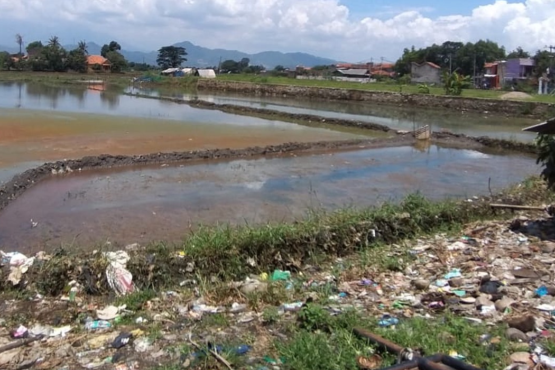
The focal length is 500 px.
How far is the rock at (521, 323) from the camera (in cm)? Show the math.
Edges: (507, 325), (536, 322)
Real size ≈ 26.2 cm
Size in pixels = √((536 − 507)² + (325 − 322)²) = 29 px
Distance from the camera = focal length × real size ÷ size in pixels = 500 × 26.2 ÷ 29 = 451.7 cm
